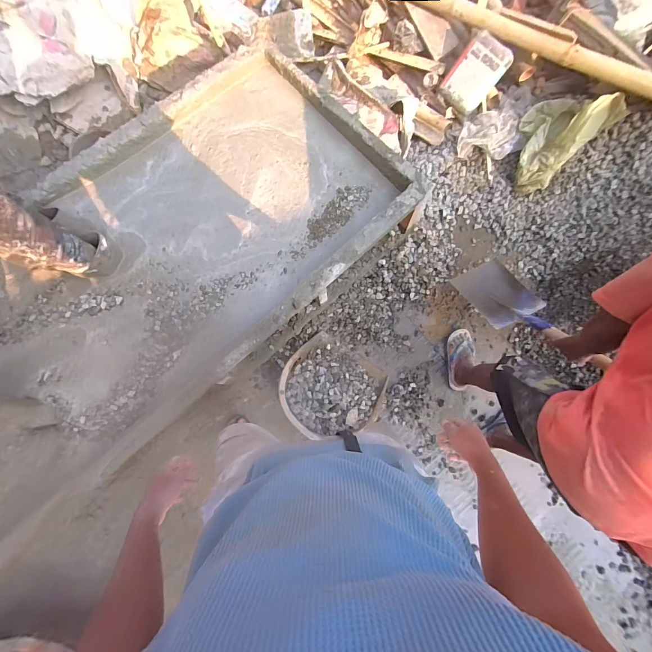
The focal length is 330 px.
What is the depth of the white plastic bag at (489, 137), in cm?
143.9
